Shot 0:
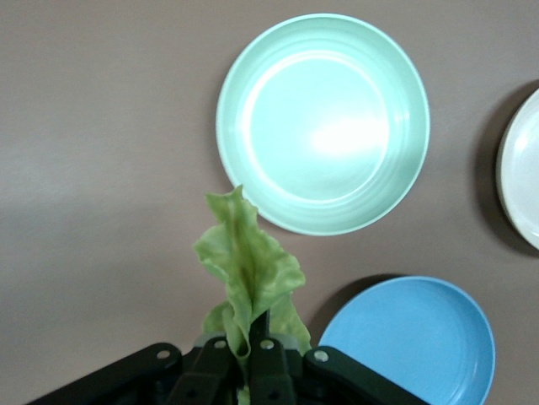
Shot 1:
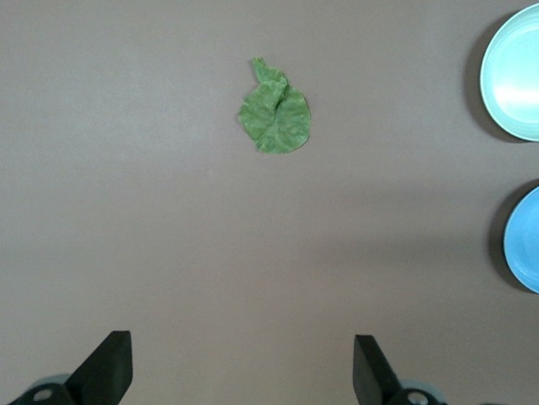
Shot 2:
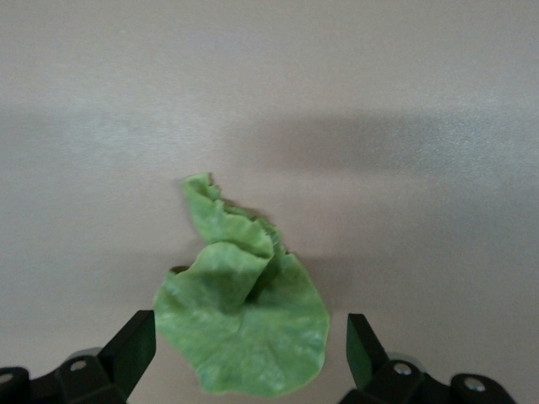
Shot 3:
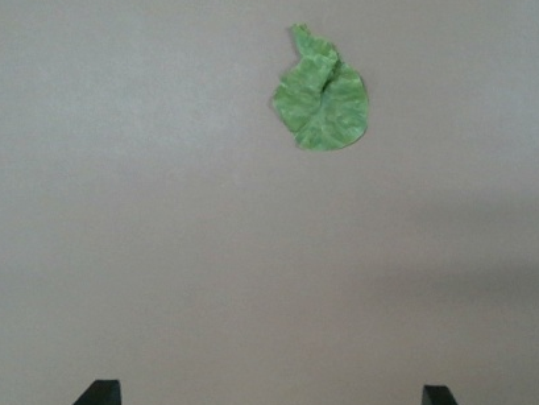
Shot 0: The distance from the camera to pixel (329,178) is 32.2 centimetres.
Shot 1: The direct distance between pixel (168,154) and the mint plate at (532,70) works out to 58.1 centimetres.
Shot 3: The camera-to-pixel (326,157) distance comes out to 62.0 centimetres.
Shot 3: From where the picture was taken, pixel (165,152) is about 63.7 centimetres away.
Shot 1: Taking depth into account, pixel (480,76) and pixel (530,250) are 29.5 centimetres apart.
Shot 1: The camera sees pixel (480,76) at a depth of 58.4 centimetres.
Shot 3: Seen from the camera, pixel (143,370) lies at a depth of 67.4 centimetres.
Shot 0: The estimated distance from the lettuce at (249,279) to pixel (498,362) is 39.1 centimetres.
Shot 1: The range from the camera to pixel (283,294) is 64.5 centimetres.
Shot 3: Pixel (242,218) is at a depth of 63.8 centimetres.
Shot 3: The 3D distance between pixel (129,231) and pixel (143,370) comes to 18.4 centimetres.
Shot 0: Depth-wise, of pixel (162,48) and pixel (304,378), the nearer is pixel (304,378).
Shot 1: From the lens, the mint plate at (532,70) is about 57.9 centimetres away.
